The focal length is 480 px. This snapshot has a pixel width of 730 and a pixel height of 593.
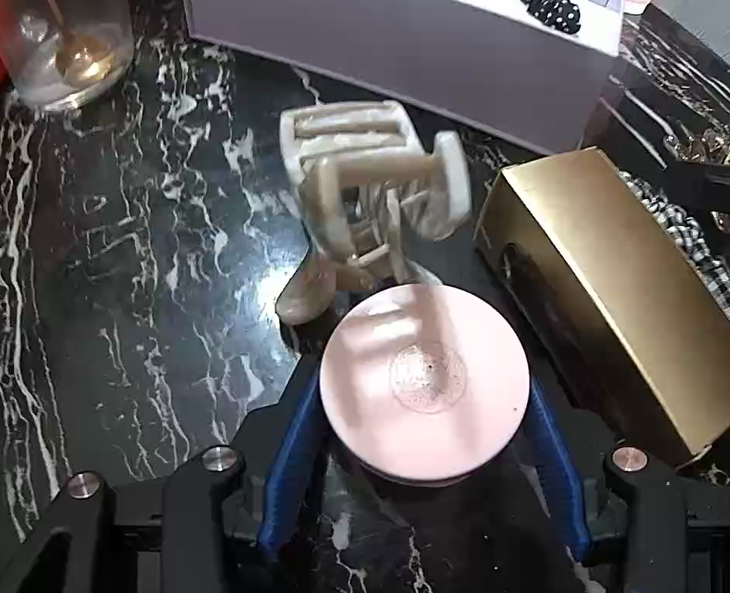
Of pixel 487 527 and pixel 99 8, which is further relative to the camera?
pixel 99 8

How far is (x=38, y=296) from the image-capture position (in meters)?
0.146

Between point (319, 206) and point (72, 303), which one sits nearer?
point (319, 206)

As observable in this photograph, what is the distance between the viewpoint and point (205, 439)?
0.128 metres

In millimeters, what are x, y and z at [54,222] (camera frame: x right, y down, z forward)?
(-128, -26, 162)

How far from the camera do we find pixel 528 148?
19.3cm

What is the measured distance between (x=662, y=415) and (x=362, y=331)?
0.077 metres

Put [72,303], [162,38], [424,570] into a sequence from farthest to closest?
[162,38]
[72,303]
[424,570]

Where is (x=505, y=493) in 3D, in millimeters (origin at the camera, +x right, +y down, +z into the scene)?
(38, 57, 123)

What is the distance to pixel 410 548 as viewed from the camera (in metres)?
0.115

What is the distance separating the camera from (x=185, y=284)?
0.501 ft

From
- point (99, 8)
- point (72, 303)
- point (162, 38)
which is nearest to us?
point (72, 303)

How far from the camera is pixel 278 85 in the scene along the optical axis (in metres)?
0.209

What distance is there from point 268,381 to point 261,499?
2.48 inches

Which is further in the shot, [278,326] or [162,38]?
[162,38]

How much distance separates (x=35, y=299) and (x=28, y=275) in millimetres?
13

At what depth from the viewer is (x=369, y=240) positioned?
0.417ft

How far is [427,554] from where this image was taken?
114mm

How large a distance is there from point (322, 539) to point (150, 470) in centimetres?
5.2

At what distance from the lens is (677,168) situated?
0.151m

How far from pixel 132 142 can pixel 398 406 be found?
0.166 meters

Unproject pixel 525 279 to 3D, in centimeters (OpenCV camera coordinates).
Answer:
(4.9, -0.5, 13.9)
